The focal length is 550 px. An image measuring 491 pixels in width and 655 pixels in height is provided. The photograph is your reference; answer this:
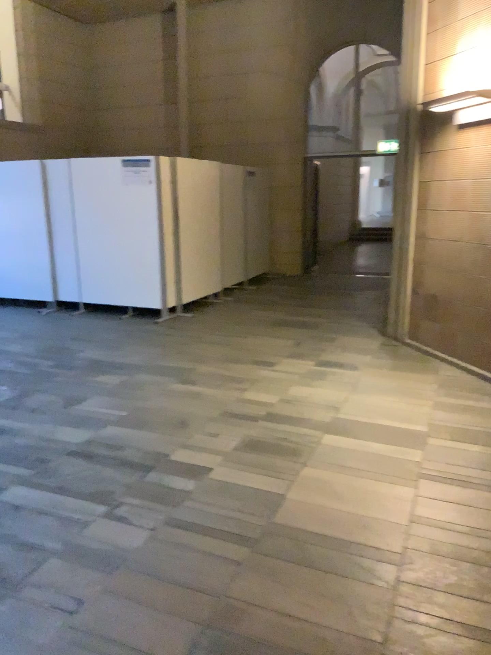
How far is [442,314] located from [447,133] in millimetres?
1568

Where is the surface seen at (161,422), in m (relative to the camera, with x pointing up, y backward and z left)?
(-0.67, -3.62, 0.55)

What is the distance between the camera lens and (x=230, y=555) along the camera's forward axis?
2291 mm

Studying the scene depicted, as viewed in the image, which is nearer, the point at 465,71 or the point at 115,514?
the point at 115,514

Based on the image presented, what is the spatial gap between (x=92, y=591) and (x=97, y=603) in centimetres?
8

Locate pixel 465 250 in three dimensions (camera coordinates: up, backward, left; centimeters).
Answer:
(57, -453, -183)

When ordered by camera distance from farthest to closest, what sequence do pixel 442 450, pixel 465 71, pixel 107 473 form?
pixel 465 71 → pixel 442 450 → pixel 107 473

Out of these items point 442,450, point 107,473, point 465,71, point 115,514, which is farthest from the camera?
point 465,71

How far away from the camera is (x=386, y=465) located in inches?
120

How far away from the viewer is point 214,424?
141 inches

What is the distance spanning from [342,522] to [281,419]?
3.90ft

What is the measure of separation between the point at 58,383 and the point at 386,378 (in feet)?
8.67

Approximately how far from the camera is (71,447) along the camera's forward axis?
10.7 feet

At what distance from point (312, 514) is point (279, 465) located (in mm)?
492

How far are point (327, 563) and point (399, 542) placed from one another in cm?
36

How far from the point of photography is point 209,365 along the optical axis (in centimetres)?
477

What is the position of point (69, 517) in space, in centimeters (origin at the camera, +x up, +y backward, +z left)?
(-92, -256, 82)

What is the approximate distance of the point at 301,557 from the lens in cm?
228

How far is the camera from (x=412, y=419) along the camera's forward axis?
12.0 ft

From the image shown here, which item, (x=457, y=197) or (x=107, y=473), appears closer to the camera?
(x=107, y=473)

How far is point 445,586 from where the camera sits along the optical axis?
2.12 metres

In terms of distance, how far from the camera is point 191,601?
2035 mm
